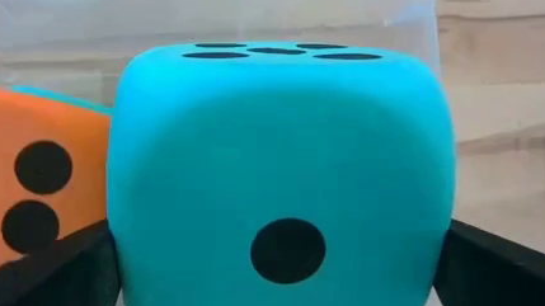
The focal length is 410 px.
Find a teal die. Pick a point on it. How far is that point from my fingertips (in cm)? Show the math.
Where the fingertips would meet: pixel (278, 229), depth ≈ 11.0 cm
Teal die: pixel (280, 178), depth ≈ 9.0 cm
Forward = object depth - fingertip depth = 9.0 - 11.0 = -2.0 cm
Right of the fingertips ≈ -0.1 cm
Down from the fingertips ≈ -1.4 cm
Total distance = √(forward² + right² + down²) = √((-2.0)² + (-0.1)² + (-1.4)²) = 2.4 cm
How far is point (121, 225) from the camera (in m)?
0.093
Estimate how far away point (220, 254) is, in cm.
9.2
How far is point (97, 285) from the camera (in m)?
0.088
